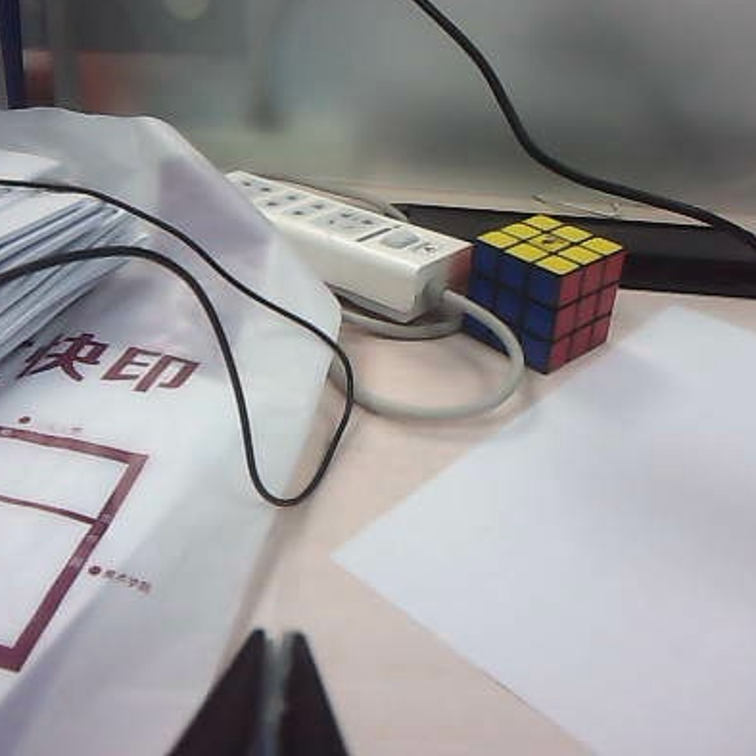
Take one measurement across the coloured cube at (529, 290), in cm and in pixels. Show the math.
Physical size ≈ 7.6 cm
Edge pixels: (471, 277), (611, 309)
Size in the image = √((611 - 471)² + (309 - 277)²) = 144 px
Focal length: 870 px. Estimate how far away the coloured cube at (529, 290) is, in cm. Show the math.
Depth = focal length · physical size / size in the image = 870 · 7.6 / 144 = 45.9 cm
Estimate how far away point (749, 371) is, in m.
0.462
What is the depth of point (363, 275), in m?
0.472
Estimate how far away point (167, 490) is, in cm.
32.2
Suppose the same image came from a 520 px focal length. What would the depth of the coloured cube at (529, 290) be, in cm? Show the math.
Depth = focal length · physical size / size in the image = 520 · 7.6 / 144 = 27.4 cm
